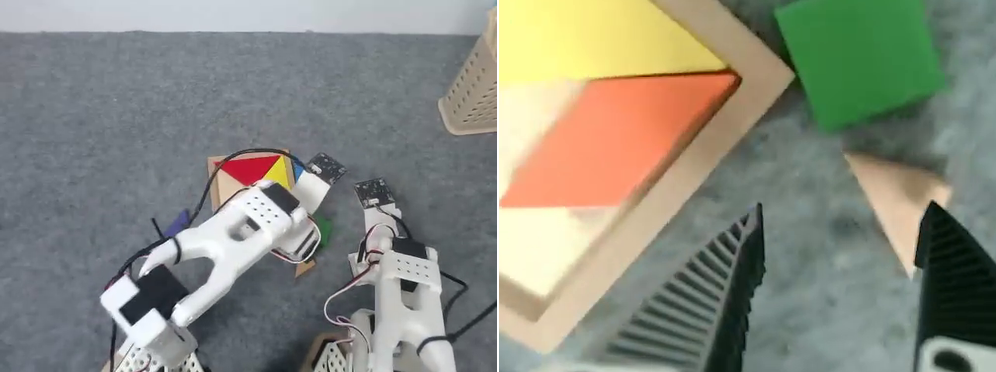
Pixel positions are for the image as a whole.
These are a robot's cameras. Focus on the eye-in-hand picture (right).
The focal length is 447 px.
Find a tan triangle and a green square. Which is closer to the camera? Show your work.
Tan triangle: pixel (899, 202), depth ≈ 13.6 cm
Green square: pixel (862, 42), depth ≈ 11.3 cm
Comparison: 11.3 < 13.6
Closer to the camera: green square
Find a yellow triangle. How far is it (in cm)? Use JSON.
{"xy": [584, 20], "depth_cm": 10.8}
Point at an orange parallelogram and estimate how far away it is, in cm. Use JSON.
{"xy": [623, 133], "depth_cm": 11.8}
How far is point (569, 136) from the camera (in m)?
0.117
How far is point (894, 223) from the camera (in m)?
0.138
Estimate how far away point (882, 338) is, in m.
0.158
